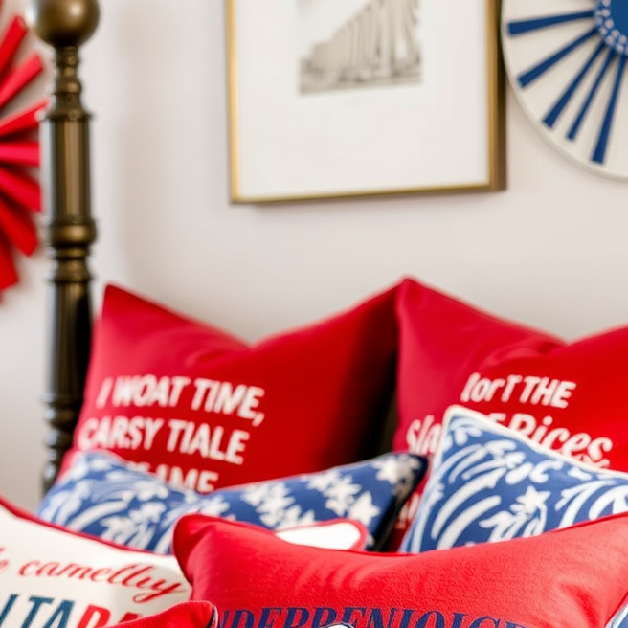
- What is the longest measurement of the red pillow with white script text near <236, 392>? Measure in feet. Just the number.
= 1.4
- How long is the blue and white firework print pillow near <257, 503>, as best you can tell? Measure in feet. Just the number.
= 1.6
- Tell me the distance between the red pillow with white script text near <236, 392> and the red decorative object near <8, 175>. Measure in feet. Just the number.
= 2.4
